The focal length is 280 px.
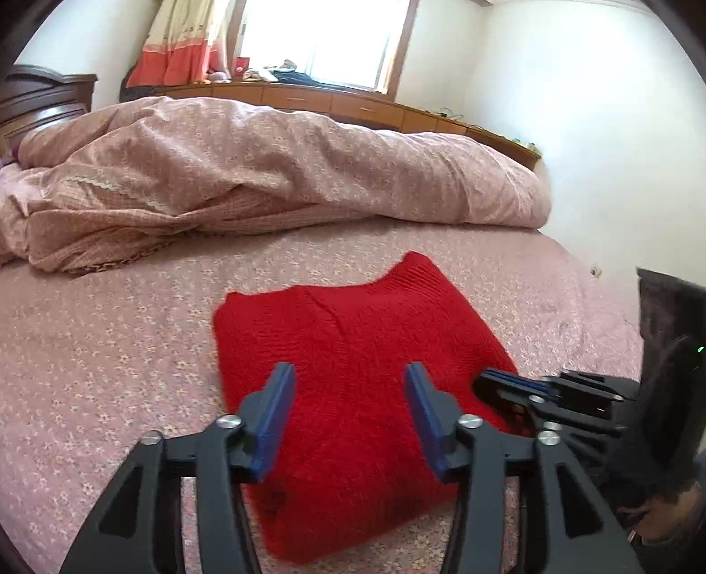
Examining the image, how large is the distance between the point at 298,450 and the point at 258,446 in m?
0.061

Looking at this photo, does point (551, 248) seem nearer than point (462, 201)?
No

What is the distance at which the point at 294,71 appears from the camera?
1.712 m

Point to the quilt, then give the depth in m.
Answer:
(260, 166), 0.336 m

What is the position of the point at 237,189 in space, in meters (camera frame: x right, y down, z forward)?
(-0.150, -0.129, 0.325)

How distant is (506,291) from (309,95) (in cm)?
199.5

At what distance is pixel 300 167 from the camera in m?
0.347

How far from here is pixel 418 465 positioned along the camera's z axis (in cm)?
11.9

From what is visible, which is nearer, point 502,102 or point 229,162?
point 229,162

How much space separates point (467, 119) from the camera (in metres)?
2.198

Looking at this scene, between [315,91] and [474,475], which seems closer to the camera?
[474,475]

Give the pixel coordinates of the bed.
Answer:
[102, 355]

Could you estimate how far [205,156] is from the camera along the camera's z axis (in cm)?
31.3

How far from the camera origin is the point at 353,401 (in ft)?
0.475

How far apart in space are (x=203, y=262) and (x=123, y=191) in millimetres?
165

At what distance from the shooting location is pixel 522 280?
46.1 centimetres

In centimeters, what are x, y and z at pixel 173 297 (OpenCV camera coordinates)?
(-20.4, 1.0, 26.7)

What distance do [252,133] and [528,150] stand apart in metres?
2.066

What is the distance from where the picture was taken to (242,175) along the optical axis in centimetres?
32.2
